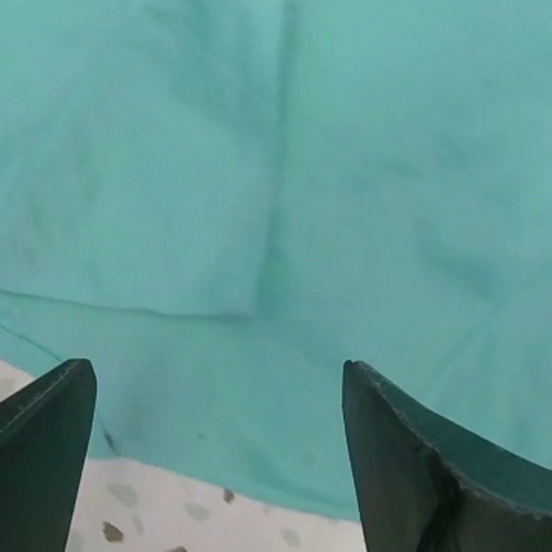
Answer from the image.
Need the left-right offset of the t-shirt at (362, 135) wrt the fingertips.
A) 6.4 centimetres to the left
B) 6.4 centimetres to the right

B

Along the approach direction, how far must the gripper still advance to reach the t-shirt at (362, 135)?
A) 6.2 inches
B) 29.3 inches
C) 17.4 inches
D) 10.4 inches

A

